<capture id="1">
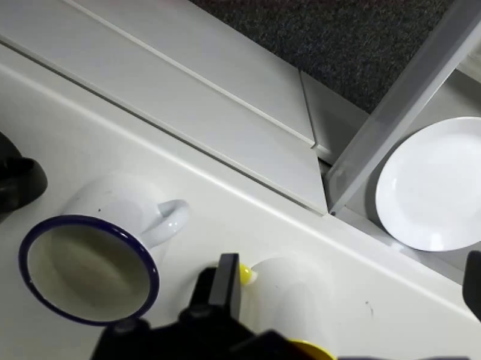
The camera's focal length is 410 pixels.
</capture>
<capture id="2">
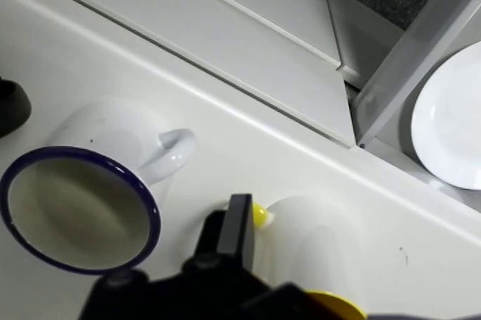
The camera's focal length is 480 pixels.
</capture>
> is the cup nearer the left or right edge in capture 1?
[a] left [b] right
a
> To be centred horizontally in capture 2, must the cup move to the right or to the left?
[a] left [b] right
b
